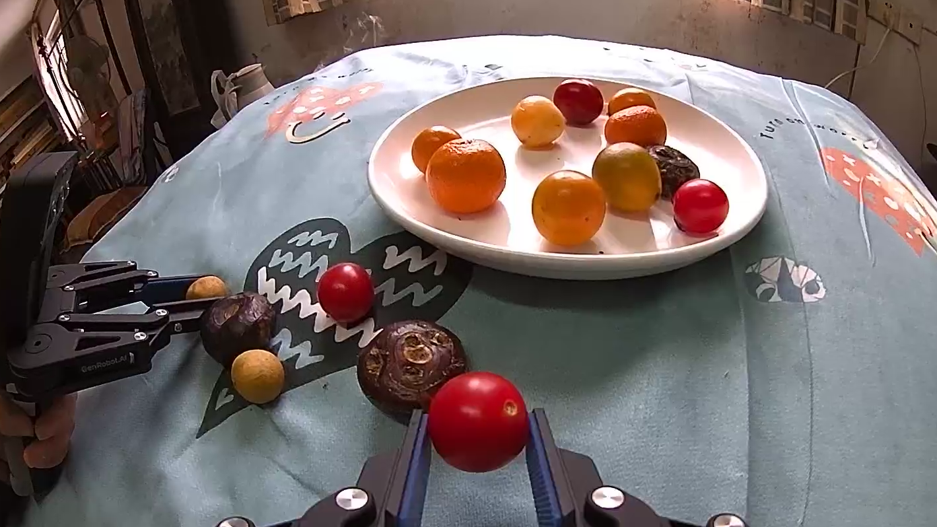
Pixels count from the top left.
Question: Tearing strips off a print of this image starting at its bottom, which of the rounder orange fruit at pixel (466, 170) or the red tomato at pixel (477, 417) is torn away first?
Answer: the red tomato

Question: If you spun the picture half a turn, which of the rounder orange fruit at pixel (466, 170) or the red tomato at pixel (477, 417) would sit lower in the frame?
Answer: the rounder orange fruit

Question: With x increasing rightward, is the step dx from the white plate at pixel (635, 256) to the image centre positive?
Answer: no

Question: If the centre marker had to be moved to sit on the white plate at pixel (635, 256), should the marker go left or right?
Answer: right

